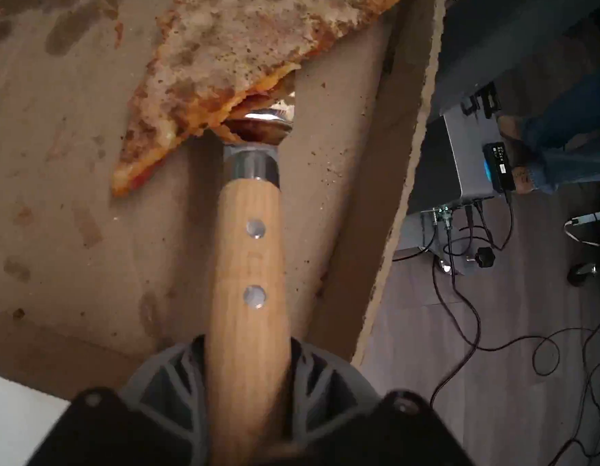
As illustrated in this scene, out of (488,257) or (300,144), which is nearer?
(300,144)

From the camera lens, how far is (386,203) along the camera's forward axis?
154 millimetres

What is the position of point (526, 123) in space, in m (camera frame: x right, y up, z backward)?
(0.801, 0.384, -1.147)

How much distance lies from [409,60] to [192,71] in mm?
113

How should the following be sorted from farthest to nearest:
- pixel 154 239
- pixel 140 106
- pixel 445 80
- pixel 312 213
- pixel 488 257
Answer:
pixel 488 257
pixel 445 80
pixel 312 213
pixel 154 239
pixel 140 106

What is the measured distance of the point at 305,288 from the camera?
0.575ft

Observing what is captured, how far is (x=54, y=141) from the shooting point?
15.0cm

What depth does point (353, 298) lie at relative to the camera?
150 mm

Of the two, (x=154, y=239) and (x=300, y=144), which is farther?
(x=300, y=144)

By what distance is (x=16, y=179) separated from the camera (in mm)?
143

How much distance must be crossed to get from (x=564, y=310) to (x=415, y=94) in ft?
4.73

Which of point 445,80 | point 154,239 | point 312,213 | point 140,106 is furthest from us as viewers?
point 445,80

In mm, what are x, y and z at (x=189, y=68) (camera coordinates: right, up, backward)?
(-49, 75, -144)

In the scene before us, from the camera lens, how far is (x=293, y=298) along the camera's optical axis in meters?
0.17

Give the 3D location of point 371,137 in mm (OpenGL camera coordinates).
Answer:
(41, 54, -191)

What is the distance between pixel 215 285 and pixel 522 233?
4.414 ft

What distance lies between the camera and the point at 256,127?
150mm

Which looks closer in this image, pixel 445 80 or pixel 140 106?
pixel 140 106

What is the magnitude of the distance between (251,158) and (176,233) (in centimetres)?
5.7

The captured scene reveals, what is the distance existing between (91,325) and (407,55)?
0.715 feet

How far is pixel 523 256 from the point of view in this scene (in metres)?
1.17

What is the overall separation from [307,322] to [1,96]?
20.9cm

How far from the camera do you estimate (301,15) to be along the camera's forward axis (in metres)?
0.16
